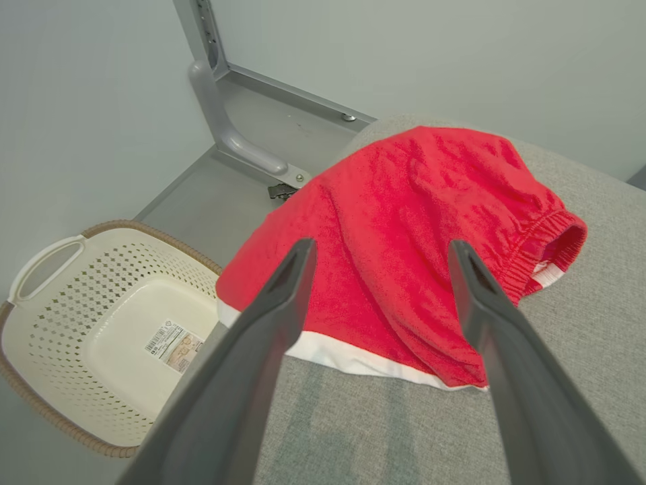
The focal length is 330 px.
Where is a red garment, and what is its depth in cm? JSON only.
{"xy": [413, 256], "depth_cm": 23.4}
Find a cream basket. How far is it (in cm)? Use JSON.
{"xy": [30, 317], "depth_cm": 43.4}
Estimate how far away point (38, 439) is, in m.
0.453
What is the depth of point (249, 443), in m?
0.060
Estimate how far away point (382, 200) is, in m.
0.256
